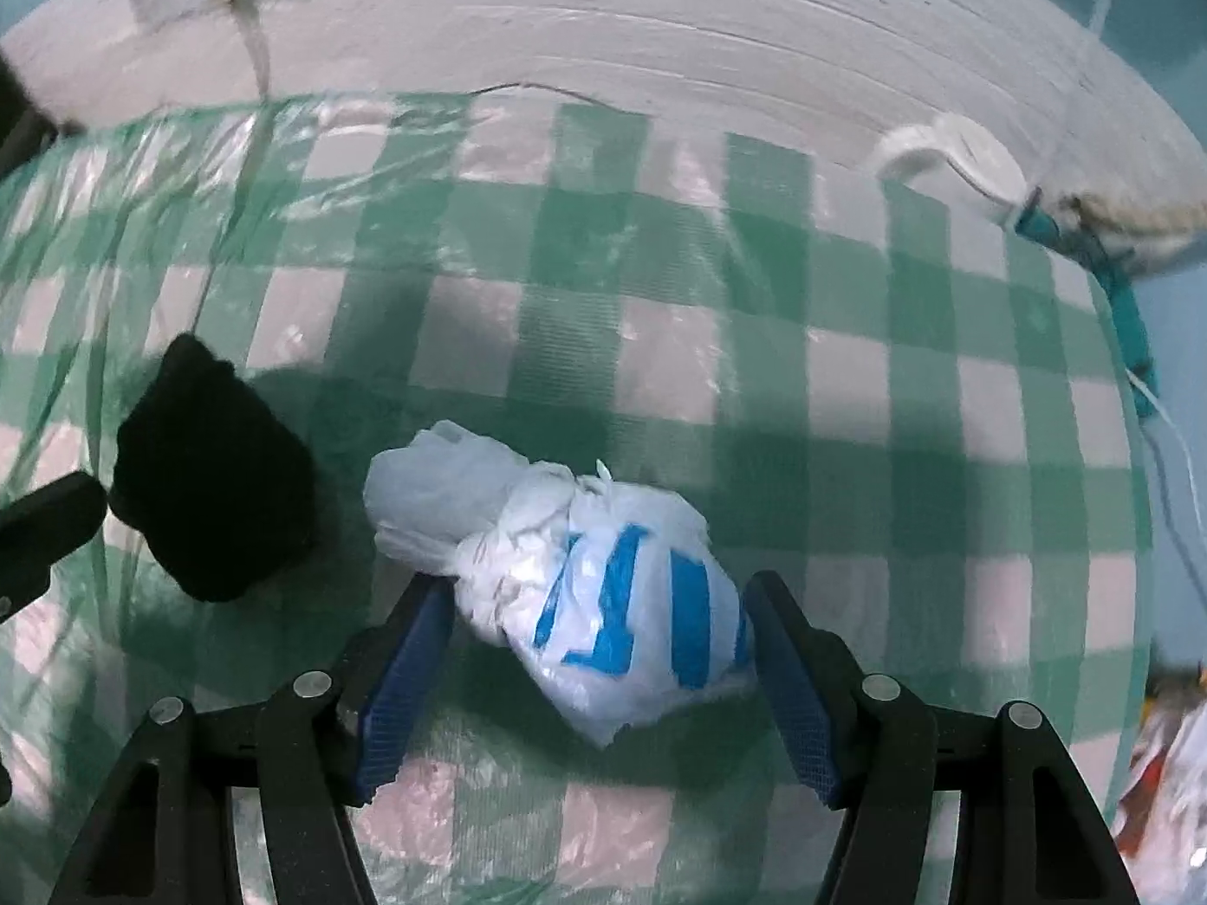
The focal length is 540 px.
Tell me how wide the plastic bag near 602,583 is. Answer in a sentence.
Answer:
I'd put it at 43 mm.
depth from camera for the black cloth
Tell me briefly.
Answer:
Roughly 103 mm from the viewpoint.
